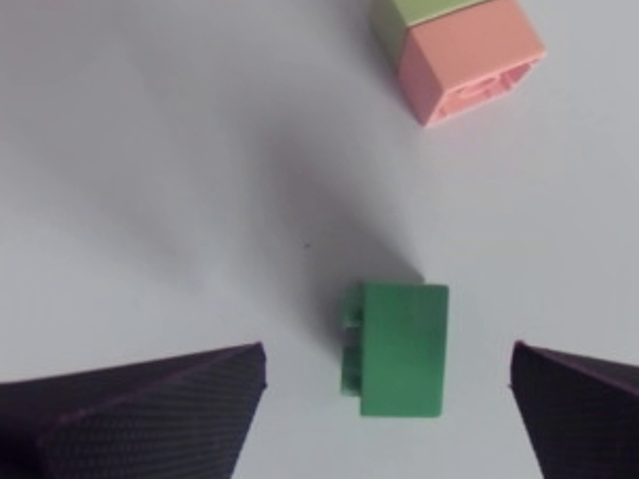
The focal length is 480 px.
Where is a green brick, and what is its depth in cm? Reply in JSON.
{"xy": [403, 351], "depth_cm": 10.5}
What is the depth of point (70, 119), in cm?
13.0
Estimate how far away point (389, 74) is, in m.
0.141
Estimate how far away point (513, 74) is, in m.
0.127
